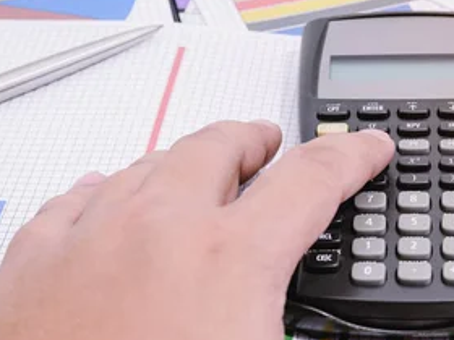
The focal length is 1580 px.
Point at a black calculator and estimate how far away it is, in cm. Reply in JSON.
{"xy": [432, 182], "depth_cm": 52.3}
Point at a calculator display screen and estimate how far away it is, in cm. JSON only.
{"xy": [415, 68], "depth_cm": 56.5}
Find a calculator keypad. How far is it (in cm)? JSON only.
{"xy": [428, 198], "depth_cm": 51.7}
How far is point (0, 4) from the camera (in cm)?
64.6
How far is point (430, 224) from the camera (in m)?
0.51
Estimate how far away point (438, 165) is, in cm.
52.8
